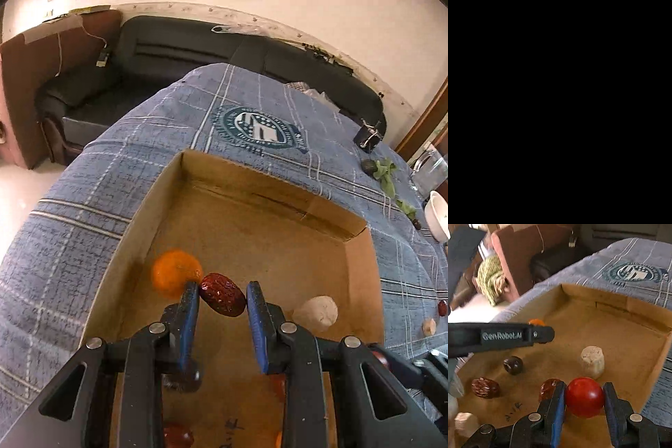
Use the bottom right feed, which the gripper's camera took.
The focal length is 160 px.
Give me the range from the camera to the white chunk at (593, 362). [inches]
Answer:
6.1 in
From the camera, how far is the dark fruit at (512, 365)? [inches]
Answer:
7.8 in
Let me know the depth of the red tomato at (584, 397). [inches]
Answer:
3.9 in
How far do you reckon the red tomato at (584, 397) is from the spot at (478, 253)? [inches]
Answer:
133.8 in
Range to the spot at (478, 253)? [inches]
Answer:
101.8 in
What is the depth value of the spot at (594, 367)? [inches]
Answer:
6.2 in
